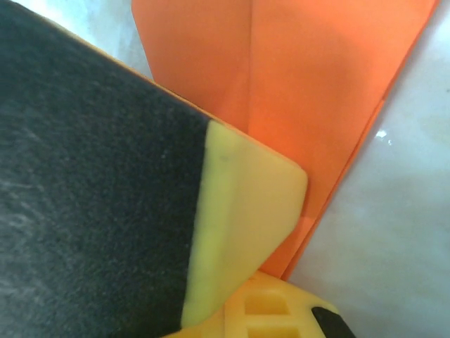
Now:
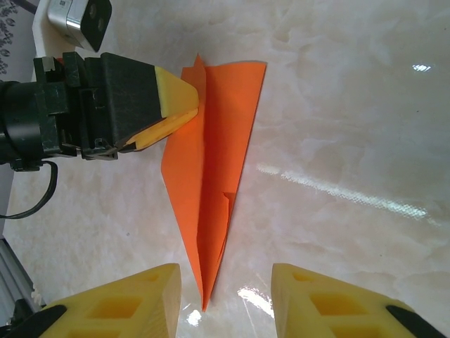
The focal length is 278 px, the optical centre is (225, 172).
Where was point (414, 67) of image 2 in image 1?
out of view
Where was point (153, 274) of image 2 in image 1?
on the gripper
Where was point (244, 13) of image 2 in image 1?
out of view
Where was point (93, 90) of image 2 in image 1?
out of view
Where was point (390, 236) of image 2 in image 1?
out of view
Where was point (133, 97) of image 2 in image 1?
out of view
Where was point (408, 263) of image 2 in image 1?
out of view
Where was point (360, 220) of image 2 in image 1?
out of view
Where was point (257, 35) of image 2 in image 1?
out of view
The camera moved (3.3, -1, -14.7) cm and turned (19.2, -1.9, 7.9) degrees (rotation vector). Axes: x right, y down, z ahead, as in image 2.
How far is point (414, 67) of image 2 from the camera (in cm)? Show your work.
Same point in image 1: out of view, so can't triangulate
Depth by eye ≈ 14.5 cm
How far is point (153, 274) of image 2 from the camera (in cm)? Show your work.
Same point in image 1: it moves with the camera, so can't triangulate
Depth by eye ≈ 8.2 cm
